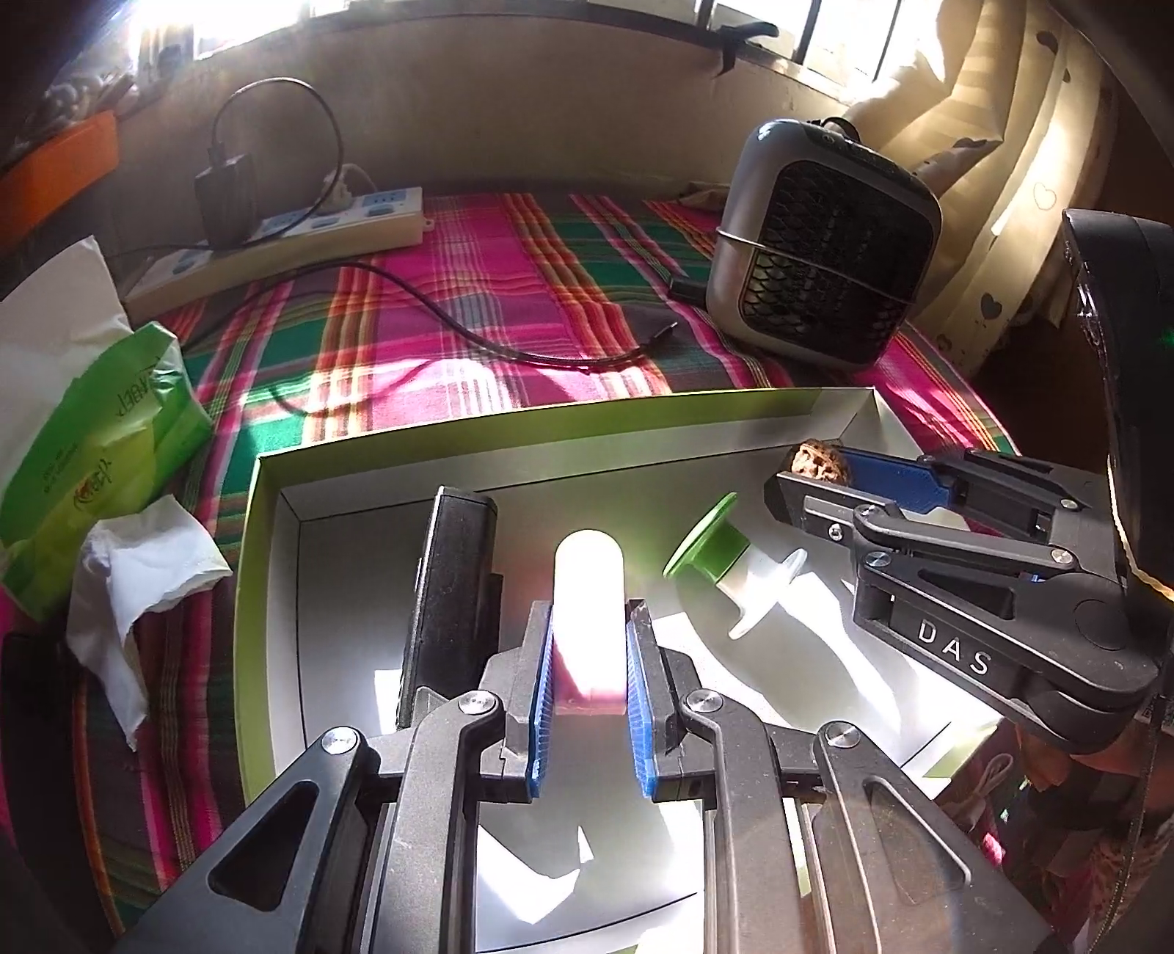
<question>Where would the green-capped spool be in the camera's coordinate system (x right, y down, z forward)? Give x, y, z in inches.</question>
<answer>1.5, 0.8, 4.8</answer>
<question>Report x, y, z in inches for the white tube, relative to the camera, with axes x right, y down, z forward.</question>
<answer>0.0, 1.1, 4.3</answer>
